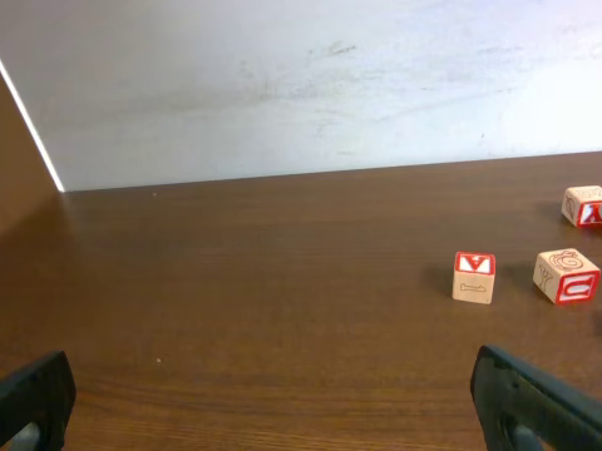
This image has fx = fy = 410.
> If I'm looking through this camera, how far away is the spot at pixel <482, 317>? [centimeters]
33.3 centimeters.
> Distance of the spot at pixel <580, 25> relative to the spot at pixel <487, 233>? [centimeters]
29.0 centimeters.
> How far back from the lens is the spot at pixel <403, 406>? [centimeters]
27.3 centimeters.
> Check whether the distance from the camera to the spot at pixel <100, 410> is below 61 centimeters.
Yes.
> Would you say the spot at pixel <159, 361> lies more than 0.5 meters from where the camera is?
No.
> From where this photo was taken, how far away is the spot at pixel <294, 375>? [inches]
12.0 inches.
